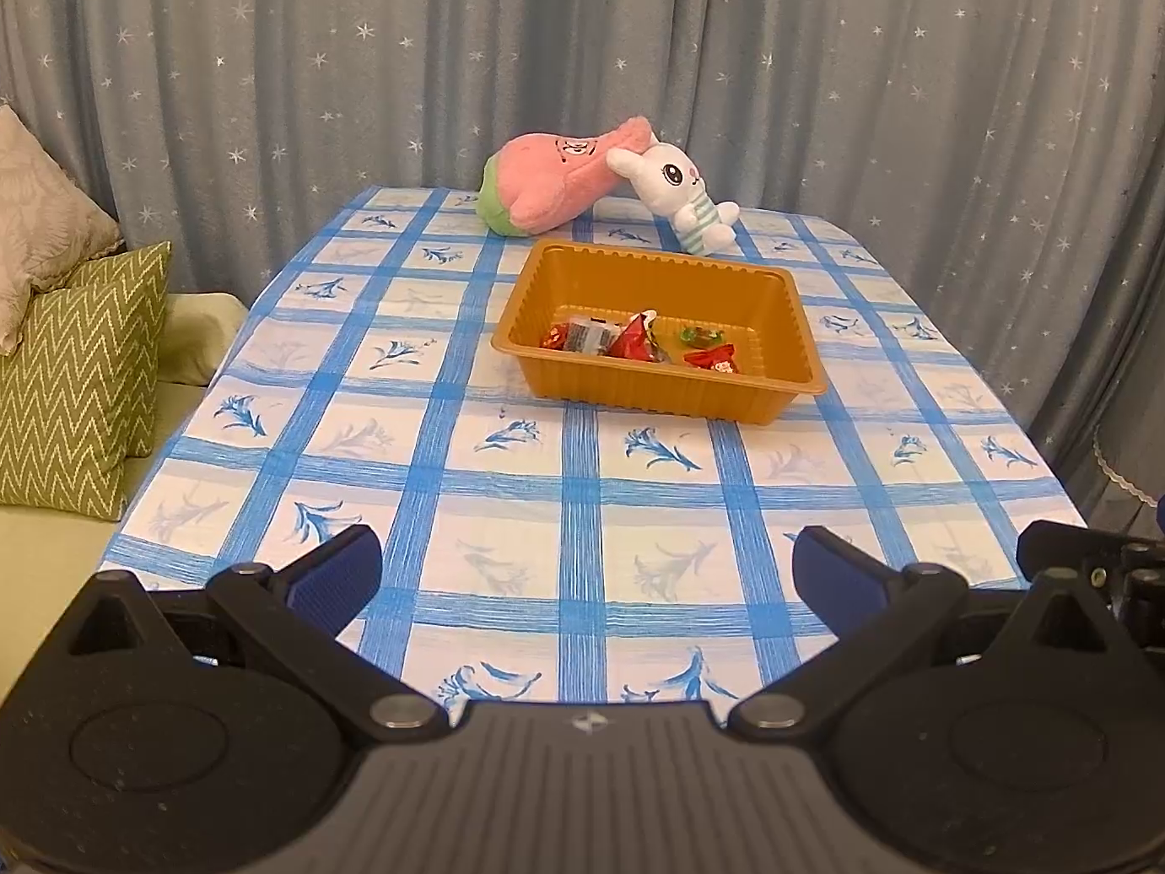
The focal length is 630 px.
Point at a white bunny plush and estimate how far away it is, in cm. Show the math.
Location: (663, 176)
Edge pixels: (643, 153), (728, 247)
Size in pixels = sqrt((728 - 643)^2 + (247 - 153)^2) = 127 px
Actual size: about 16.1 cm
Distance from the camera = focal length * actual size / size in pixels = 630 * 16.1 / 127 = 79.9 cm
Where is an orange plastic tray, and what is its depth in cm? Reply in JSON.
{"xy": [564, 279], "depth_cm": 65.8}
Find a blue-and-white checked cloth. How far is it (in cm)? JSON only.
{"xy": [569, 550], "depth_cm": 40.8}
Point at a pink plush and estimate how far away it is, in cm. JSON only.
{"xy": [542, 180], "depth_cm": 75.4}
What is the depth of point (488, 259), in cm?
76.2
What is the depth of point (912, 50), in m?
0.875
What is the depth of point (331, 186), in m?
1.016
